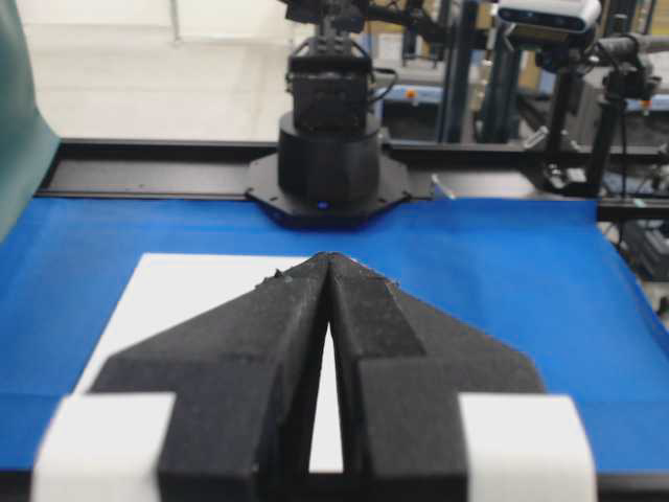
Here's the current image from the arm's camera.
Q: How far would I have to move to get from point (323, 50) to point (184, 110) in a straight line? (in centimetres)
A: 256.4
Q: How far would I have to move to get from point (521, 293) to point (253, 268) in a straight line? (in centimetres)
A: 55.2
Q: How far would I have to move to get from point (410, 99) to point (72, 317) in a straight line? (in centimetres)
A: 266.2
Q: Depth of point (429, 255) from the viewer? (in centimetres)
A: 69.8
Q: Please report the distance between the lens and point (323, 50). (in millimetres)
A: 696
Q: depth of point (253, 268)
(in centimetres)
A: 66.9
